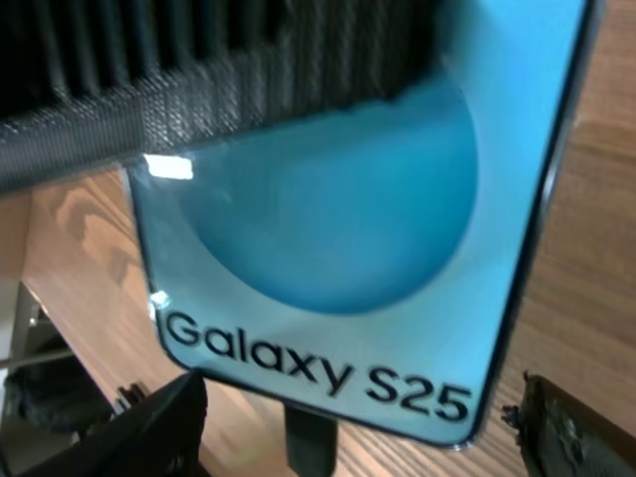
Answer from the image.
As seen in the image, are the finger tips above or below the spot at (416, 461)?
above
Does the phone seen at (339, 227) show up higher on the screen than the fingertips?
yes
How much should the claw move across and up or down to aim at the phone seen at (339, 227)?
left: 0.3 cm, then up: 4.5 cm
